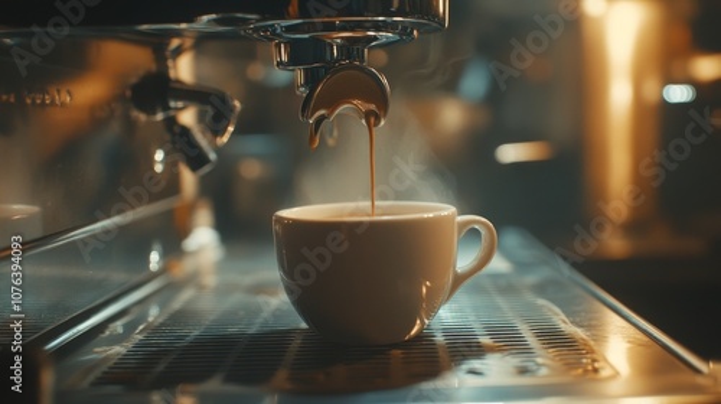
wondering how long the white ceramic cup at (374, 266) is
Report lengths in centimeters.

Approximately 9.0 centimeters.

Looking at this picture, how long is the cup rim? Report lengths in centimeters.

I'd say 8.2 centimeters.

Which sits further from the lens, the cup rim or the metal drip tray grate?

I think the cup rim.

